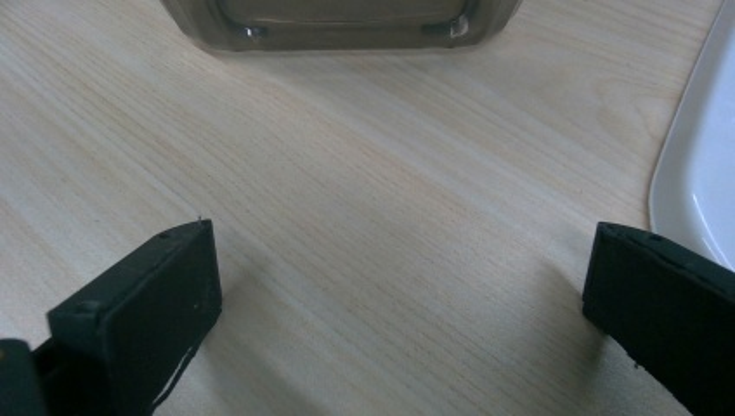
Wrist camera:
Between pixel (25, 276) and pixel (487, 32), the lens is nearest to pixel (25, 276).
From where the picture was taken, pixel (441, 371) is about 0.090 metres away.
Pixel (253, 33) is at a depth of 0.136 metres.
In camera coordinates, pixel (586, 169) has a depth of 0.115 metres.
